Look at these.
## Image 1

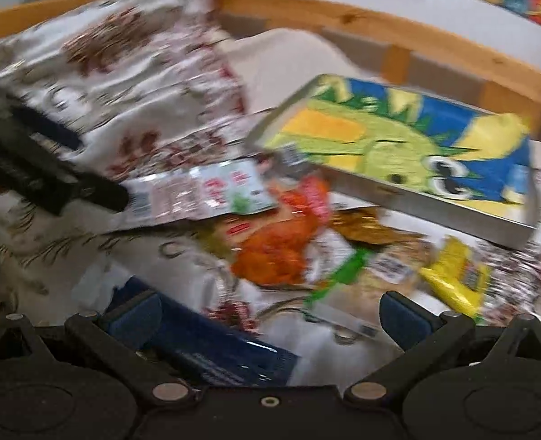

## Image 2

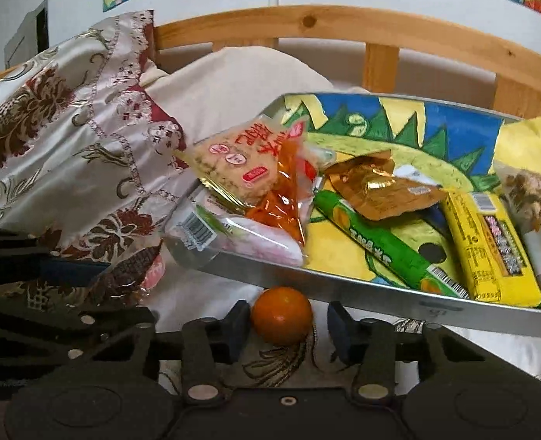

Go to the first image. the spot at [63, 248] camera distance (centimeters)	24.1
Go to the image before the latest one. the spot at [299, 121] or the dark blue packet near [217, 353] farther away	spot at [299, 121]
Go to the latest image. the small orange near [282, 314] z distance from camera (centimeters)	13.7
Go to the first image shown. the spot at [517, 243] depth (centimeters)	27.6
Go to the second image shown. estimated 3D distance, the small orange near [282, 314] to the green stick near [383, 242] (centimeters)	7.9
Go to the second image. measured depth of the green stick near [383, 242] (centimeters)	16.9
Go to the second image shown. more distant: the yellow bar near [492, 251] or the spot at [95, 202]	spot at [95, 202]
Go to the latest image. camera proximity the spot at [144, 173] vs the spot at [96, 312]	spot at [96, 312]
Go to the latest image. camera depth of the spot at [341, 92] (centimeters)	32.6
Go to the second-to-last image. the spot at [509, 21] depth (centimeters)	41.4
